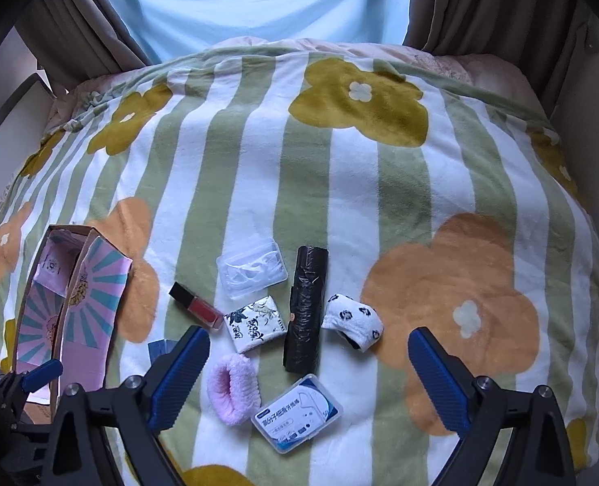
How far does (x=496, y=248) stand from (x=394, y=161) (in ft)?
0.613

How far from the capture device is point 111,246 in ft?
0.921

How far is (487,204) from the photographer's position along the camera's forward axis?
261mm

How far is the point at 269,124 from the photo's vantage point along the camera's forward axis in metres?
0.355

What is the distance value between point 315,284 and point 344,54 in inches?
20.24

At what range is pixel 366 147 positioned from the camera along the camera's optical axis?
1.058ft

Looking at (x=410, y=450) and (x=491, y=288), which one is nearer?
(x=410, y=450)

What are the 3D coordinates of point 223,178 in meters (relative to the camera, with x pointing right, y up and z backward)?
(-0.115, 0.099, -0.358)

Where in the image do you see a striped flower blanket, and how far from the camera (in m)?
(387,186), 0.305 m

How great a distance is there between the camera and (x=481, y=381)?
60mm

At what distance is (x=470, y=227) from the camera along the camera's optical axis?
0.891 feet

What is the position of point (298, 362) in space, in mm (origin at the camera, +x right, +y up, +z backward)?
(-1, -123, -236)

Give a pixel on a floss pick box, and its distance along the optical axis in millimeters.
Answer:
[298,413], 204 millimeters

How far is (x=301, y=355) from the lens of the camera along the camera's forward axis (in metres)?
0.238

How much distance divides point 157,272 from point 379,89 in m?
0.469

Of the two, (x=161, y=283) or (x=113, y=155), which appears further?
(x=113, y=155)

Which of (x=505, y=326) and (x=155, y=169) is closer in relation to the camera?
(x=505, y=326)

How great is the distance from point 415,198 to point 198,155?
1.117ft

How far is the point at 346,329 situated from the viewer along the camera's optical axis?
24.2 centimetres
